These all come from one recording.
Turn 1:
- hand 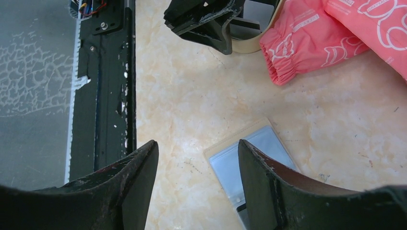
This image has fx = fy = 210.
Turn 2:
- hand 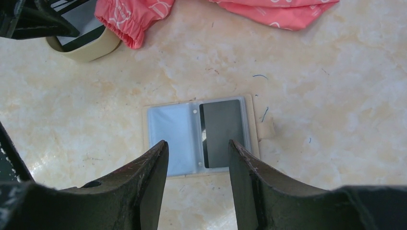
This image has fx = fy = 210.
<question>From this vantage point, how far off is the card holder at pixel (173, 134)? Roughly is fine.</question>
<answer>284 mm</answer>
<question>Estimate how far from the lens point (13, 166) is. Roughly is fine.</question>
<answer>322 mm</answer>
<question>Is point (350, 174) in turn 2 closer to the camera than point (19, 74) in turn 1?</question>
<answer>yes</answer>
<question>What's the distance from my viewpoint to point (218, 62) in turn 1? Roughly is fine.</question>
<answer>329 mm</answer>
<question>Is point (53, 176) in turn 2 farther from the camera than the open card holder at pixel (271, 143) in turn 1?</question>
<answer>yes</answer>
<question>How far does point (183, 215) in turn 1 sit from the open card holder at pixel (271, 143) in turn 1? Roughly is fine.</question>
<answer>161 mm</answer>
